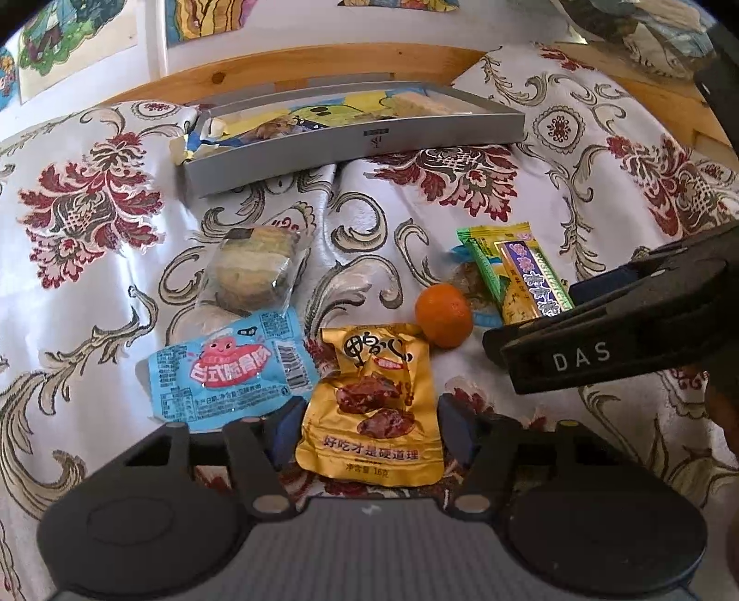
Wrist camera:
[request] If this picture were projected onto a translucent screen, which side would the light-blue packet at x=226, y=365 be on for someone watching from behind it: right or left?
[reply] Right
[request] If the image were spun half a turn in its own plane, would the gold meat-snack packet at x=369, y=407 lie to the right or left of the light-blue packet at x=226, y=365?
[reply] Left
